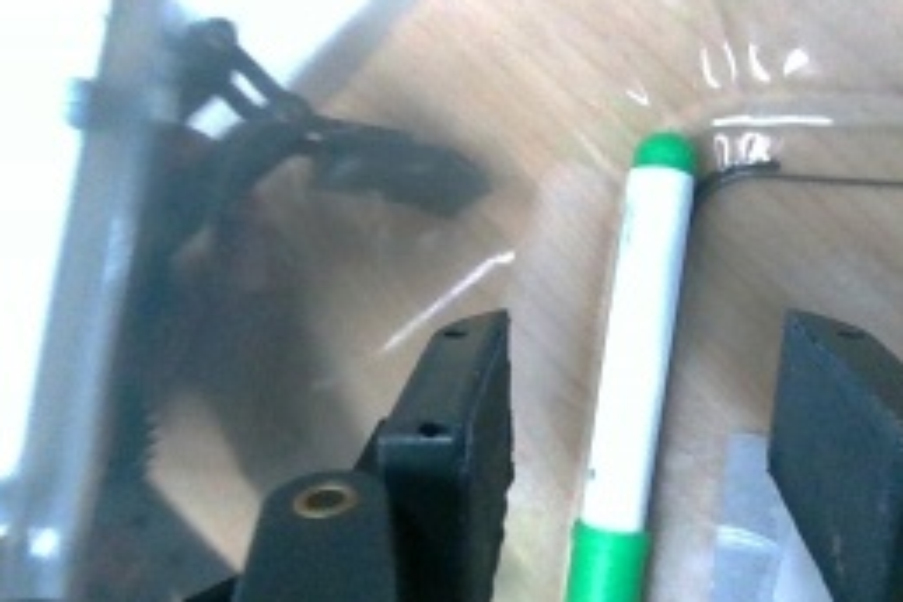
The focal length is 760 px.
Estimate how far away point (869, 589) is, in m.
0.079
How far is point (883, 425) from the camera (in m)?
0.077
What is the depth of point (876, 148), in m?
0.173
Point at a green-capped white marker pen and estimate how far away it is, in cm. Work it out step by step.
Position in the image: (610, 544)
Edges: (592, 435), (655, 442)
Size in pixels = √((655 - 592)² + (442 - 435)²) = 63 px
Real size ≈ 1.4 cm
Distance = focal length × real size / size in pixels = 760 × 1.4 / 63 = 16.9 cm
